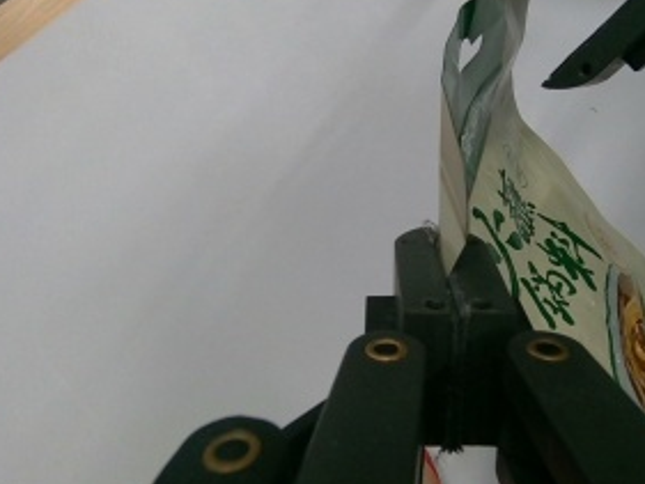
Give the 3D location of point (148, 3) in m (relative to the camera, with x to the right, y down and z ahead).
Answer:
(-0.119, -0.165, 0.360)

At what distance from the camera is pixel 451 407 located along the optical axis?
7.8 centimetres

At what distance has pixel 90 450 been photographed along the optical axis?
21.6cm

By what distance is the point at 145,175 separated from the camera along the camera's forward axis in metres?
0.284

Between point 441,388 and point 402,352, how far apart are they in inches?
0.50

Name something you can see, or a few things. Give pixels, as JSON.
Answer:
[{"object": "pouch", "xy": [540, 251]}]

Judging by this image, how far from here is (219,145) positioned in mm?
286

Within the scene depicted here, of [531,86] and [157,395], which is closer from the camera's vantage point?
[157,395]

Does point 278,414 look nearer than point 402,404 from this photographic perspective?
No

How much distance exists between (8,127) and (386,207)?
23.4 cm

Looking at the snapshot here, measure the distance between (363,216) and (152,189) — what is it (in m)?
0.116

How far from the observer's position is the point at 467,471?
0.608 ft

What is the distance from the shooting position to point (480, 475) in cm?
18.3

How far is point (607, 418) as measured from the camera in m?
0.054

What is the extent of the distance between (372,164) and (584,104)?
0.123 meters

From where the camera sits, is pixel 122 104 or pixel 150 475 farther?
pixel 122 104

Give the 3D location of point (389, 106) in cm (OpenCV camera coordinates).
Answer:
(3.9, -7.7, 28.1)

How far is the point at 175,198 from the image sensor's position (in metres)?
0.273
